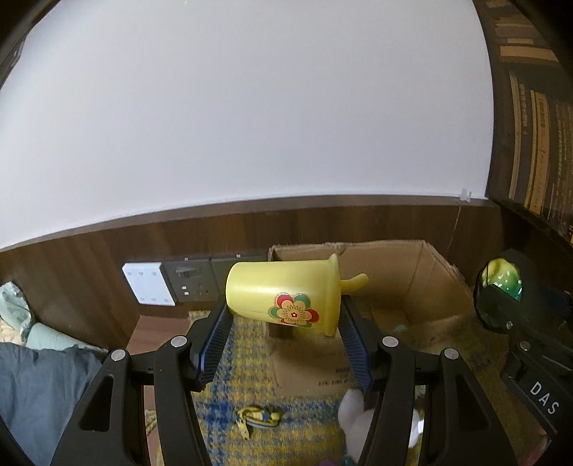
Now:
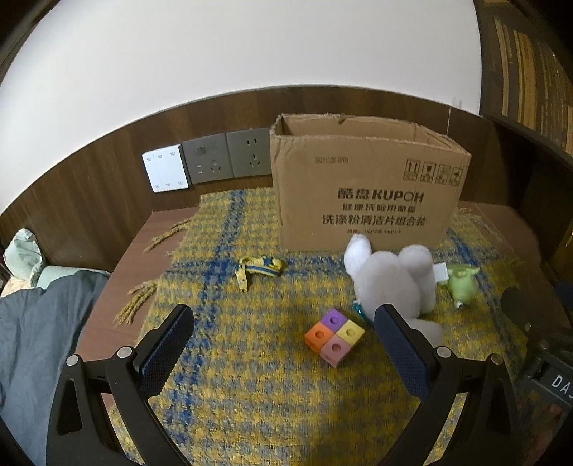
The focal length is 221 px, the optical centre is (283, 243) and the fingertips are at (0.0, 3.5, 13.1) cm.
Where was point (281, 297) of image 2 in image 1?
[280, 444]
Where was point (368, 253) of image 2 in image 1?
[361, 410]
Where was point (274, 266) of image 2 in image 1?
[273, 421]
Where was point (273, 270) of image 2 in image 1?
[272, 425]
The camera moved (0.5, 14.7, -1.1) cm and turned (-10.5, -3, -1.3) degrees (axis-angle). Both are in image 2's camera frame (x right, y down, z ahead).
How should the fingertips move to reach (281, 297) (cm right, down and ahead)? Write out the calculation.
Match in image 1: (280, 444)
Lens distortion: too large to triangulate
Estimated depth ≈ 23.5 cm
Right of the camera ≈ -0.3 cm
Down from the camera ≈ 5.9 cm
From the fingertips = (right, down, depth) - fingertips = (-0.3, 5.9, 23.5) - (0.0, 3.5, 13.1) = (-0.3, 2.4, 10.4) cm
Between the fingers? no
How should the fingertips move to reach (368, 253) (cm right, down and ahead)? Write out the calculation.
Match in image 1: (361, 410)
Lens distortion: too large to triangulate
Estimated depth ≈ 22.3 cm
Right of the camera ≈ 9.0 cm
Down from the camera ≈ 1.1 cm
From the fingertips = (right, down, depth) - fingertips = (9.0, 1.1, 22.3) - (0.0, 3.5, 13.1) = (9.0, -2.4, 9.2) cm
Between the fingers? no
